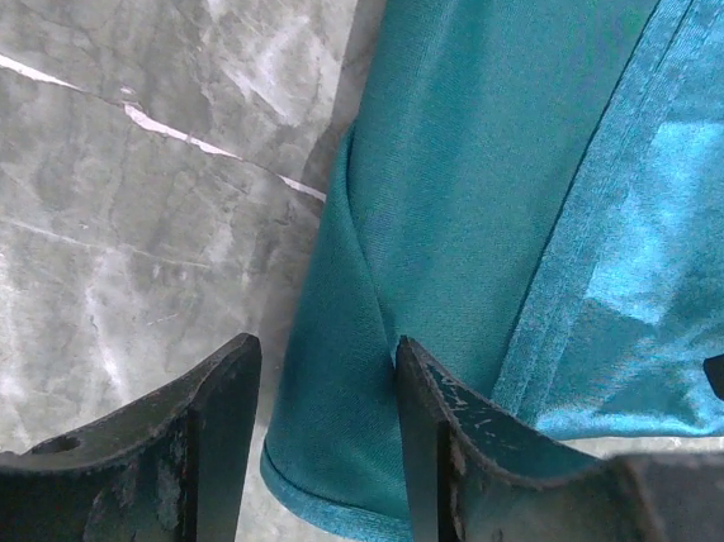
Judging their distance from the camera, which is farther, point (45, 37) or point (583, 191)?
point (583, 191)

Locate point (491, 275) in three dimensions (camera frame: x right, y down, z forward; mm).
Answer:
(37, 1, 158)

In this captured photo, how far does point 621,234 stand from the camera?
0.550 feet

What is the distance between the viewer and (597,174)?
0.156 meters

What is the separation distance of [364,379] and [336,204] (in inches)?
1.80

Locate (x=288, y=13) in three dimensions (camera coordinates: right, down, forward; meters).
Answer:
(-0.018, -0.062, 0.131)

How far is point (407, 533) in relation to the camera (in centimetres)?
15.6

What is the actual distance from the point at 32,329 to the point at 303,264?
74 millimetres

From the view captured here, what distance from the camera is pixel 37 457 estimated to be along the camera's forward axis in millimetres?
67

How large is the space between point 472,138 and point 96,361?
0.118m

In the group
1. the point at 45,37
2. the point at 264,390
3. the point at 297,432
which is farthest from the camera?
the point at 264,390

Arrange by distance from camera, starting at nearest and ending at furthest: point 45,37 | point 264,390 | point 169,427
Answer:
1. point 169,427
2. point 45,37
3. point 264,390

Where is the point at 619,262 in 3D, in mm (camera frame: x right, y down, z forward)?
(80, -3, 171)

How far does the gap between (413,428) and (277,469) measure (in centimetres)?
5.1

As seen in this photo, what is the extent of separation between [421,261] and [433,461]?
0.068 m

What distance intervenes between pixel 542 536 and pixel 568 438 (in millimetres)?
151

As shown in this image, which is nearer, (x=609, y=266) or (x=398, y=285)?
(x=398, y=285)

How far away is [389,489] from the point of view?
15.2 cm

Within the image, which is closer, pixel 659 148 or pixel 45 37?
pixel 45 37

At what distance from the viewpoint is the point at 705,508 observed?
32 millimetres

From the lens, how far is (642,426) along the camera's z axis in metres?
0.188

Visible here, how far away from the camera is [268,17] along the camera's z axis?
13.0 cm

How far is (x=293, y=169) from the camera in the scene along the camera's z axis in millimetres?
144
